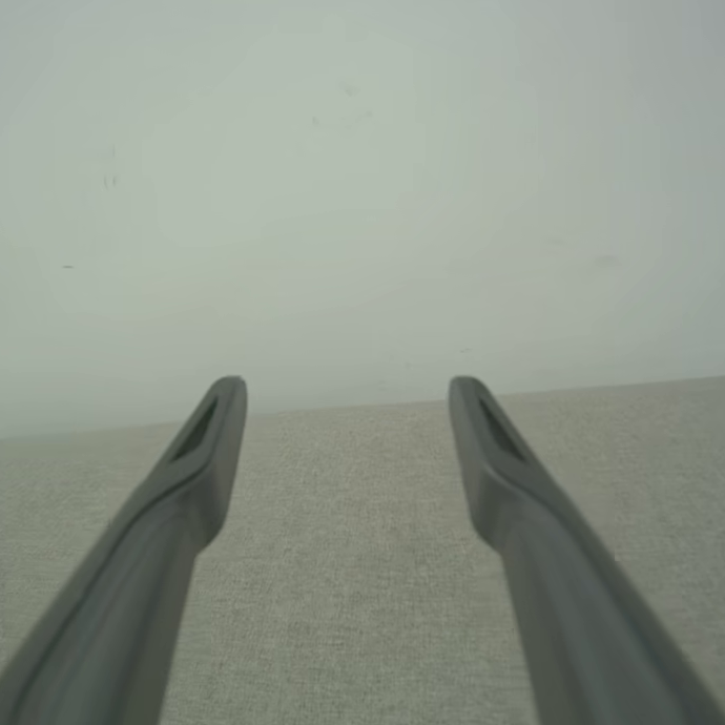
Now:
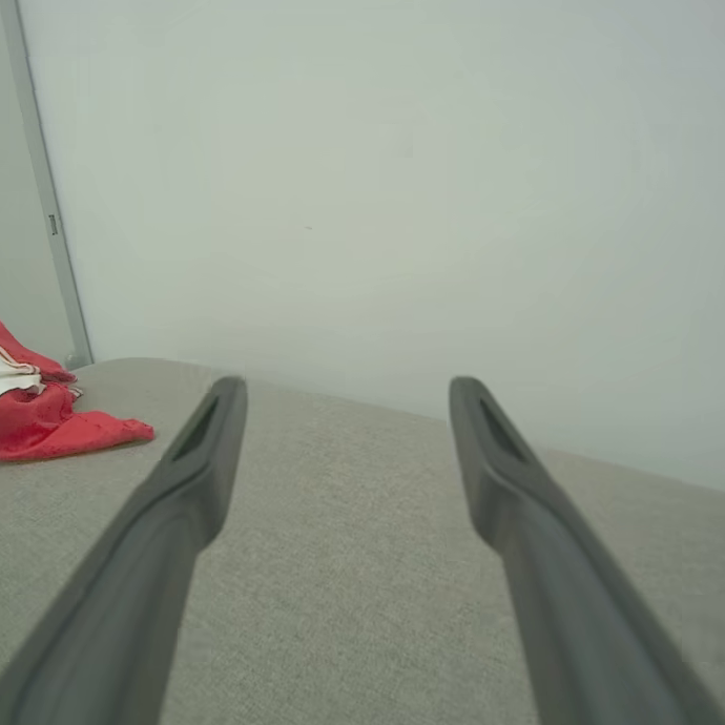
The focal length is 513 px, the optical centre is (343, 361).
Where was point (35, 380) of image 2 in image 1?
out of view
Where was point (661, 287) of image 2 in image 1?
[360, 252]
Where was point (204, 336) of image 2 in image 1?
out of view
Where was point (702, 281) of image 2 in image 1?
[387, 239]
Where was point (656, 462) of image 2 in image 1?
[409, 395]
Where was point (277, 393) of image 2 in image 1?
[50, 444]
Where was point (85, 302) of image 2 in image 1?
out of view
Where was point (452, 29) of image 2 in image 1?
[115, 64]
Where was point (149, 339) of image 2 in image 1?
out of view
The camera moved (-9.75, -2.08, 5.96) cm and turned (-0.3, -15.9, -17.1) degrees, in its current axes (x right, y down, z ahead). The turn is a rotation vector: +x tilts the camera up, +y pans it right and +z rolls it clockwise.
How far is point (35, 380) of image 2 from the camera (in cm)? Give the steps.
Same point in image 1: out of view, so can't triangulate
Depth ~ 46.7 cm
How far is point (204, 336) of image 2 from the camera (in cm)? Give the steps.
Same point in image 1: out of view, so can't triangulate
Depth ~ 86.4 cm
